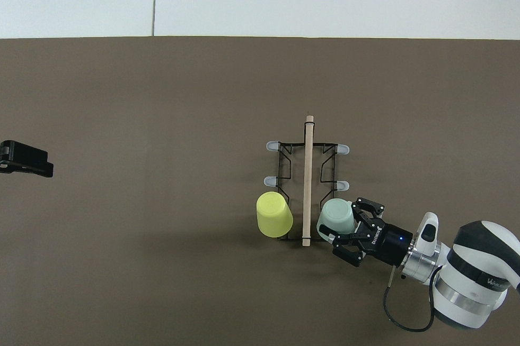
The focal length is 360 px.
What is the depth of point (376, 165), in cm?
87.1
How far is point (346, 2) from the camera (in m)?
0.915
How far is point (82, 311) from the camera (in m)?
0.818
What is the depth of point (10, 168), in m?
0.481
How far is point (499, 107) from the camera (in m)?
0.879
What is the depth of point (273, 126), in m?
0.879
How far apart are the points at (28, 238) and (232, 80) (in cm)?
60.5
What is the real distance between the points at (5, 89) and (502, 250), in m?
1.129
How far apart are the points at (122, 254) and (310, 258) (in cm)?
43.4
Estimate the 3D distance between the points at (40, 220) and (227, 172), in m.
0.450
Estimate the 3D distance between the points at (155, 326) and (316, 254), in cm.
39.6
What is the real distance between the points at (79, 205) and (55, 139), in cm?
17.5
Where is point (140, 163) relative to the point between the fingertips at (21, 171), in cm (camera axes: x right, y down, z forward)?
4.0, -3.5, 30.9
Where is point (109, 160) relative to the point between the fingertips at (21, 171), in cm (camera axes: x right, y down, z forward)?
-3.5, -4.4, 31.2
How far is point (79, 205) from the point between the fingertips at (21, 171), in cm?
32.3
